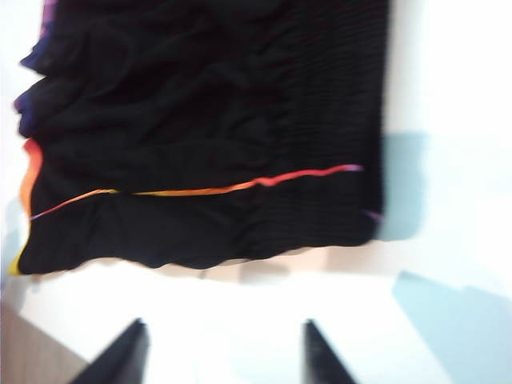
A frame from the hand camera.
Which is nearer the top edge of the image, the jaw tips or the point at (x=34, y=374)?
the jaw tips

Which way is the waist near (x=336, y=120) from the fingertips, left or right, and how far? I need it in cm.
right 3.6 centimetres

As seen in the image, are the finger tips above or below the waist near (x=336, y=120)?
below

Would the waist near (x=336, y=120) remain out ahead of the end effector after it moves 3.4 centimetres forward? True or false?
true

